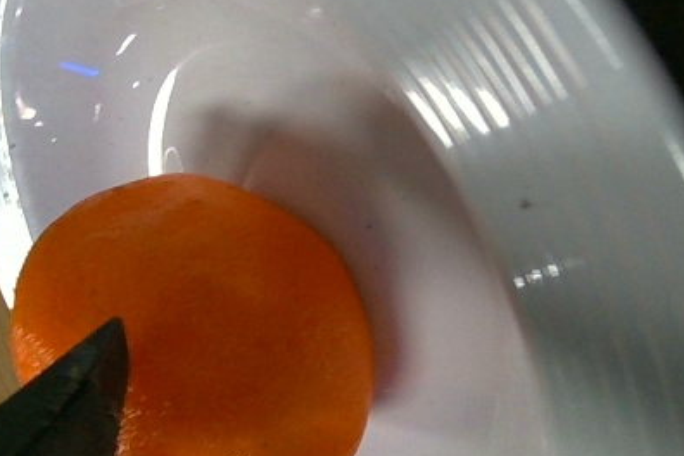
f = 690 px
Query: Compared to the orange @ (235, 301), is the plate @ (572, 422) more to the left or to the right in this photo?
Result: right
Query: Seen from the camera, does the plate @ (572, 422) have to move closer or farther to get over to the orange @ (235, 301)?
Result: farther
